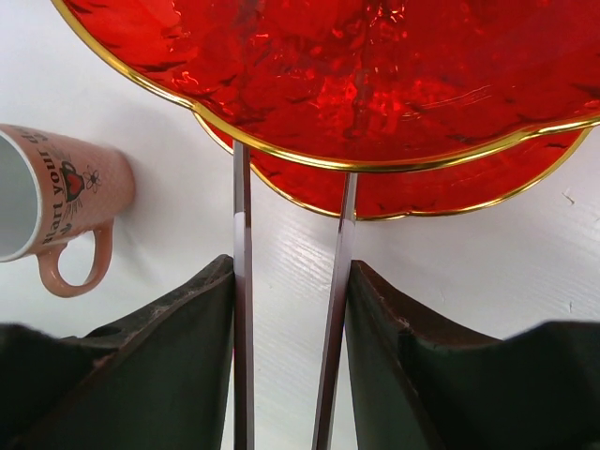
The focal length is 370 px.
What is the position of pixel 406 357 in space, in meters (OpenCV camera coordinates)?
(0.019, 0.024, 0.066)

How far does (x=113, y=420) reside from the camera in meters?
0.053

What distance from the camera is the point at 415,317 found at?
3.38 inches

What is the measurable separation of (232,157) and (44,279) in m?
0.127

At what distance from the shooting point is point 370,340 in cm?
9.4

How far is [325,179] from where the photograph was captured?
199mm

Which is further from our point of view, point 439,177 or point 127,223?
point 127,223

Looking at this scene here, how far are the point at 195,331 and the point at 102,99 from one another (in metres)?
0.229

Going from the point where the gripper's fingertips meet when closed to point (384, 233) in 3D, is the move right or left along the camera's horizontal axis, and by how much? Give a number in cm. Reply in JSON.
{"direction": "right", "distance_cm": 5.6}

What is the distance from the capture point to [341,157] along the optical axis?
0.086 m

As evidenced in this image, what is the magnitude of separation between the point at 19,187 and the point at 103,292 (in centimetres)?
12.1

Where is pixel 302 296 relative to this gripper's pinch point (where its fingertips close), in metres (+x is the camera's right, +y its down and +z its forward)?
(0.006, 0.031, 0.095)

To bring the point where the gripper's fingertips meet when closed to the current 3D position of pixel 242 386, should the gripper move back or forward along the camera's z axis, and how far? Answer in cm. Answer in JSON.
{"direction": "back", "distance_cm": 2.5}

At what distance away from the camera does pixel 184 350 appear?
0.250 feet

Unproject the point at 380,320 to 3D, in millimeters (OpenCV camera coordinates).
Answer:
(19, 23, 87)

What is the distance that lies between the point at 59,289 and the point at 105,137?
112 mm

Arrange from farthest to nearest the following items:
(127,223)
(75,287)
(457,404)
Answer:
(127,223), (75,287), (457,404)

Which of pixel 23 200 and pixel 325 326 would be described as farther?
pixel 325 326

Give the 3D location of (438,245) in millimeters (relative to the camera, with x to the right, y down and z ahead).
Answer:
(84, 14, 220)

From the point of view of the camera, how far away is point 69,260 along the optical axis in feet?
0.921

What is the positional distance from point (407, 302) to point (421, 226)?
133mm

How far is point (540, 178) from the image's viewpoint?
0.568 ft

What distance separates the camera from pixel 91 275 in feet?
0.741

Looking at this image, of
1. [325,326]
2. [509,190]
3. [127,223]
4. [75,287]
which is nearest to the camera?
[509,190]

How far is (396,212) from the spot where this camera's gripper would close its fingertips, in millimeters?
73

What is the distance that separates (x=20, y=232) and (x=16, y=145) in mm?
43

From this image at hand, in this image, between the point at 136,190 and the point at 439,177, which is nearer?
the point at 439,177
